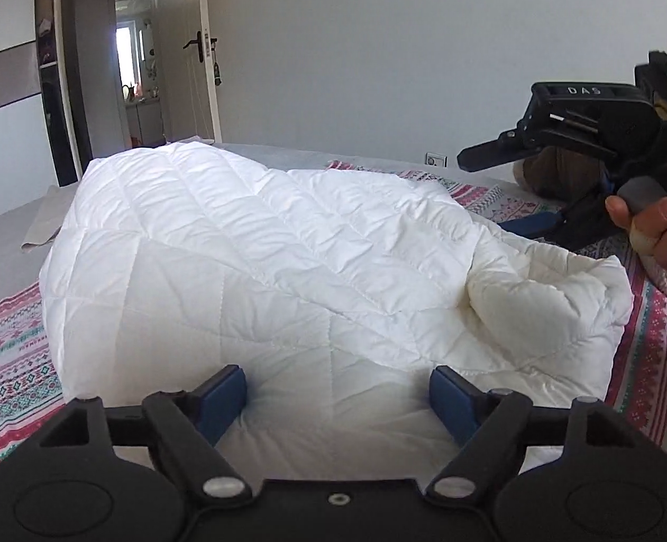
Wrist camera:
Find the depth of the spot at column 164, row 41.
2.089 metres.
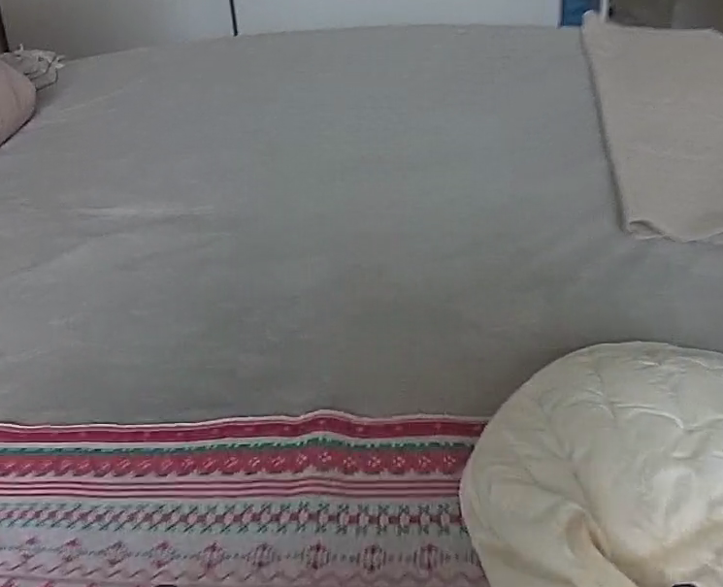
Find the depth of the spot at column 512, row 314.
0.502 metres.
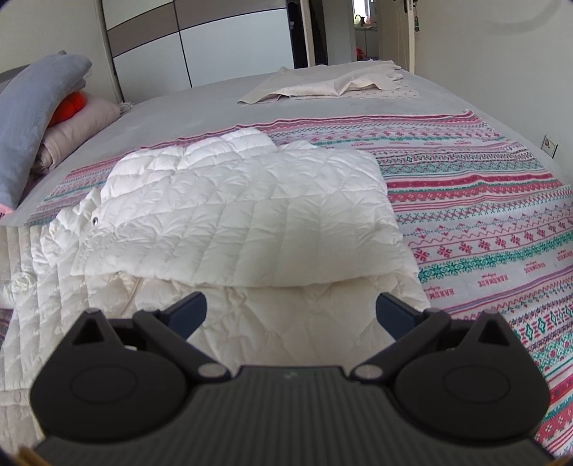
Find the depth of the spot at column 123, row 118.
1.053 metres.
